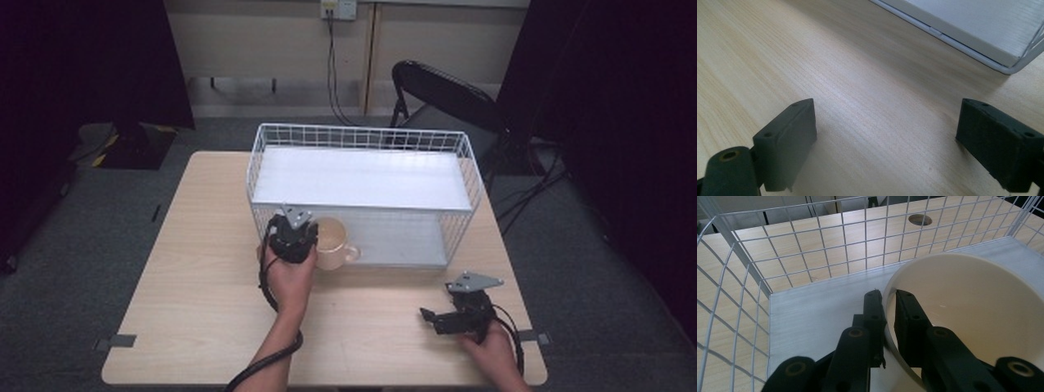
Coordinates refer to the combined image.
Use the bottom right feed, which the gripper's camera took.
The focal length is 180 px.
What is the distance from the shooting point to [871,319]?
0.080 metres

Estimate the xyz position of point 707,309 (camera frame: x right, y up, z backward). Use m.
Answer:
(-0.101, -0.009, -0.109)

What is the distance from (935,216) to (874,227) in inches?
5.66

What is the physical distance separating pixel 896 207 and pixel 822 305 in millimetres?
311

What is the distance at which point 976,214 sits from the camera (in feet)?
1.250

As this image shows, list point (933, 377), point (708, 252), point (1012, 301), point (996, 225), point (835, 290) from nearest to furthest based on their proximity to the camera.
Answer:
point (933, 377) < point (1012, 301) < point (835, 290) < point (708, 252) < point (996, 225)

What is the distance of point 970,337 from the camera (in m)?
0.171

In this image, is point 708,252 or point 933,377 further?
point 708,252

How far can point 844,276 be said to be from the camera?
23.7 cm

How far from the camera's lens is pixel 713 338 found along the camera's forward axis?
197 mm

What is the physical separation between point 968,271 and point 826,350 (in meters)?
0.153

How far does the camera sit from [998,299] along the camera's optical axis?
5.97 inches

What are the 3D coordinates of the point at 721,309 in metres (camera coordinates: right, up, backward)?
(-0.188, -0.019, -0.222)

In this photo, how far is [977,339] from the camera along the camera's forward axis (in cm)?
16.7

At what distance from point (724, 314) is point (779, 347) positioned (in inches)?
4.08

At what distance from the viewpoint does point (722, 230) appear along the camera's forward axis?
0.150 meters

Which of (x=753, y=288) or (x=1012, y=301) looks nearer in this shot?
(x=1012, y=301)
